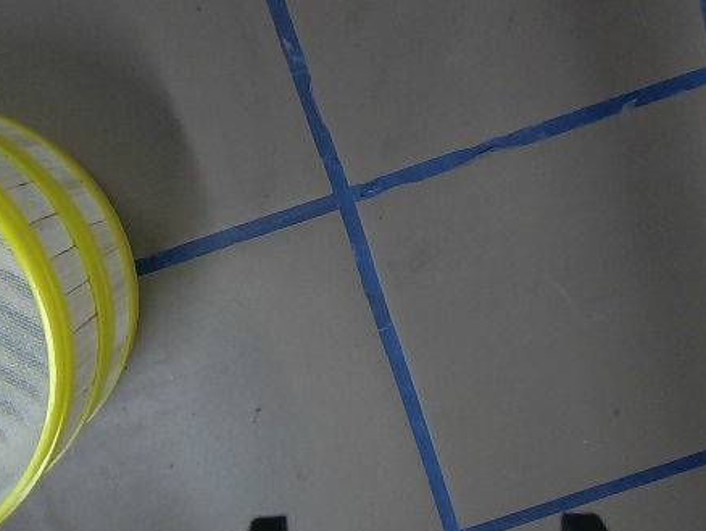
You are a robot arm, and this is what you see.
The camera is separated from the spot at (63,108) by 43.3 centimetres.
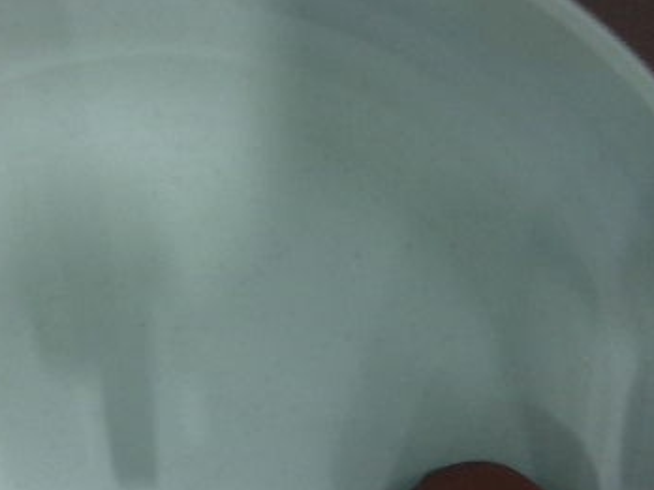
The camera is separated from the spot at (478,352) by 15.7 centimetres.
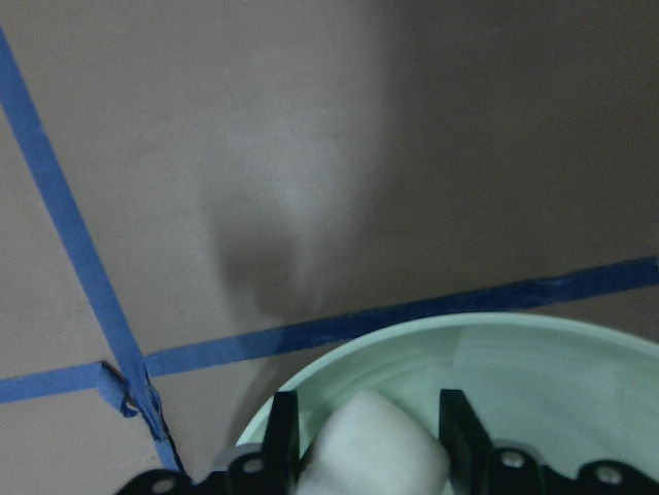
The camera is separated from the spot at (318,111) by 13.7 centimetres.
